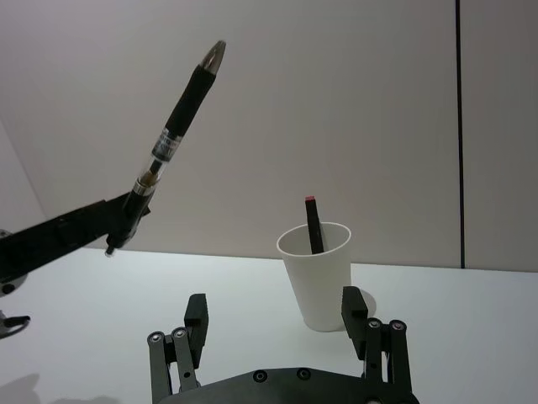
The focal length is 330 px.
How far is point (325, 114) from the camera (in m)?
0.463
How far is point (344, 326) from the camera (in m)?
0.396
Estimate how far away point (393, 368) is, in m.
0.126
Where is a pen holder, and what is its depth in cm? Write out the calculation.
Location: (318, 273)
Edges: (289, 276), (350, 276)
Apparent span = 350 − 289 = 61 px
Physical span ≈ 6.9 cm
Distance = focal length × physical span ÷ apparent span = 330 × 6.9 ÷ 61 = 37.3 cm
